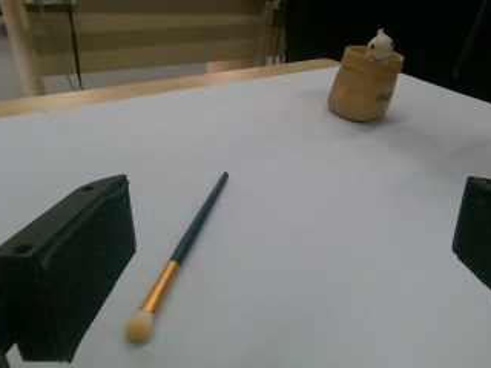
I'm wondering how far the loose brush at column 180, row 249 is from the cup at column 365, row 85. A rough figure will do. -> About 30 cm.
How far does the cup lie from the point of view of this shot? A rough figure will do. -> About 39 cm.
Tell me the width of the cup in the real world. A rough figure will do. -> About 7 cm.
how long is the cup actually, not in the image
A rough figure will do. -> About 10 cm.
